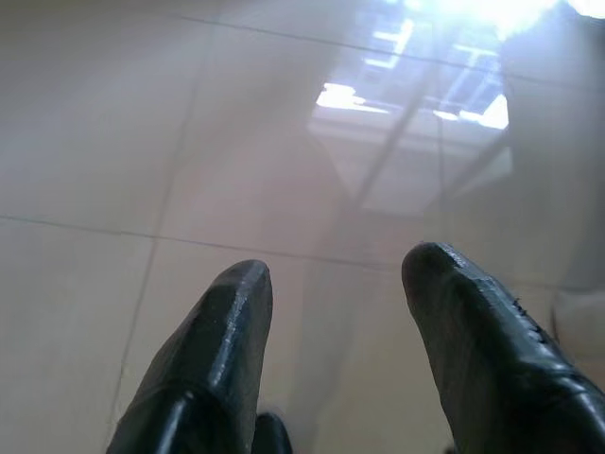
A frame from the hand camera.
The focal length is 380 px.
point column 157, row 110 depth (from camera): 32.2 in.
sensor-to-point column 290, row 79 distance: 34.7 in.
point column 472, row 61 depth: 38.9 in.
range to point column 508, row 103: 37.5 in.
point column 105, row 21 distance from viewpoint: 34.6 in.
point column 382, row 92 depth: 35.8 in.
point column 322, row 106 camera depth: 34.3 in.
